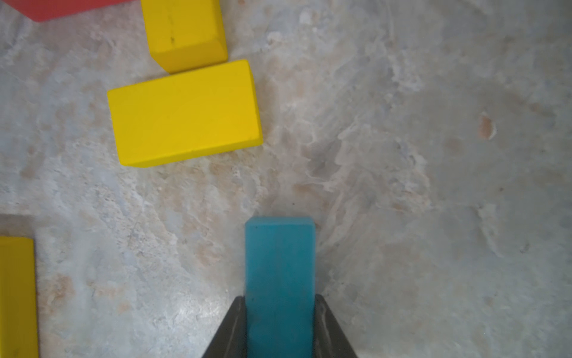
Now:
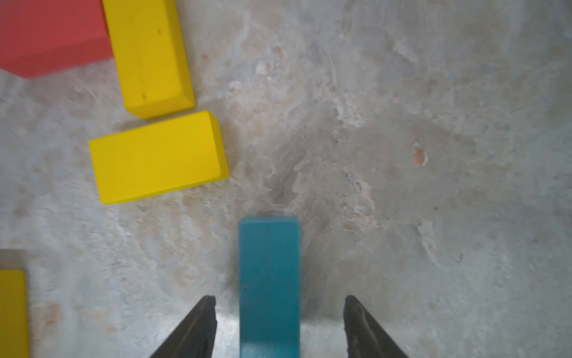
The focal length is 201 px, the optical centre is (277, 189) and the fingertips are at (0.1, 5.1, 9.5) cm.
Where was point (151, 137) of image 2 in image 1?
[179, 89]
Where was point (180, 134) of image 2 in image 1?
[213, 85]
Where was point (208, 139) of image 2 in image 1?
[246, 92]
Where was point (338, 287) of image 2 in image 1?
[381, 274]
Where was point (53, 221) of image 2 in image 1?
[65, 186]
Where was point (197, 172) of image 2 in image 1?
[231, 132]
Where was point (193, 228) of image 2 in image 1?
[220, 200]
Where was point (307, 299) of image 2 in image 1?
[344, 285]
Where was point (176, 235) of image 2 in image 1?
[200, 207]
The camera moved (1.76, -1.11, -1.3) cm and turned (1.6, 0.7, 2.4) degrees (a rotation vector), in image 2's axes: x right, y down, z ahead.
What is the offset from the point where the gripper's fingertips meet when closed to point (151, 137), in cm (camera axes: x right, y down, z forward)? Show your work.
Match in image 1: (179, 89)
Lens distortion: small
With the camera's turn undone = (179, 89) rotated by (-1.6, -0.7, -2.4) degrees = (173, 100)
Disparity in y = 100 - 137 = -37 px
Pixels from centre = 100 - 189 = -89 px
Depth = (focal length · move down - pixels from centre · move ahead) / disparity = (201 · (-1.11) - (-89) · (-1.3)) / (-37) = (-223.11 - 115.7) / (-37) = -338.81 / (-37) = 9.2 cm
Right of the camera ≈ -5.7 cm
Down from the camera ≈ -2.2 cm
From the fingertips = (right, down, depth) - fingertips = (-5.7, -2.2, 9.2) - (0.1, 5.1, 9.5) = (-5.8, -7.3, -0.3) cm
Between the fingers? no
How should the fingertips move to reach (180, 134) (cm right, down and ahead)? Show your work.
Match in image 1: (213, 85)
Lens distortion: small
With the camera's turn undone = (213, 85) rotated by (-1.6, -0.7, -2.4) degrees = (207, 94)
Disparity in y = 94 - 134 = -40 px
Pixels from centre = 94 - 189 = -95 px
Depth = (focal length · move down - pixels from centre · move ahead) / disparity = (201 · (-1.11) - (-95) · (-1.3)) / (-40) = (-223.11 - 123.5) / (-40) = -346.61 / (-40) = 8.7 cm
Right of the camera ≈ -4.2 cm
Down from the camera ≈ -2.2 cm
From the fingertips = (right, down, depth) - fingertips = (-4.2, -2.2, 8.7) - (0.1, 5.1, 9.5) = (-4.3, -7.3, -0.8) cm
Between the fingers? no
